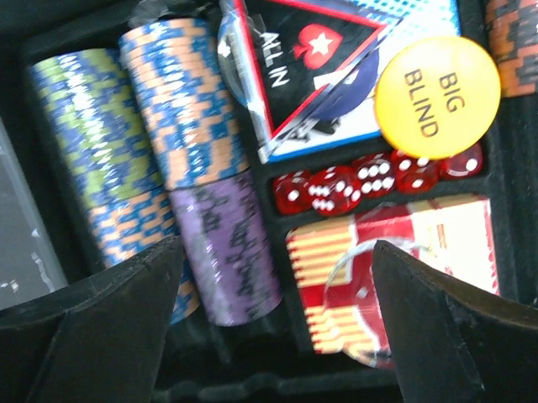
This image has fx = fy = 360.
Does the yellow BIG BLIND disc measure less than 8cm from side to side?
Yes.

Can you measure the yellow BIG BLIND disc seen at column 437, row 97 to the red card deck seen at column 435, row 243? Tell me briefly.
Roughly 6.2cm in a straight line.

